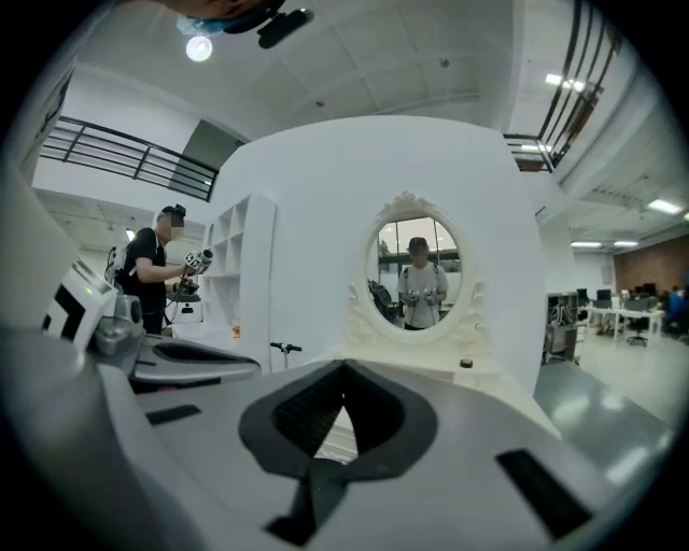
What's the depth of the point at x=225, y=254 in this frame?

1.267 m

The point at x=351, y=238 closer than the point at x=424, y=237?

no

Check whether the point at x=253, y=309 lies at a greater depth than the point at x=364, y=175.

yes

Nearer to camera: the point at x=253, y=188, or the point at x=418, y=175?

the point at x=418, y=175

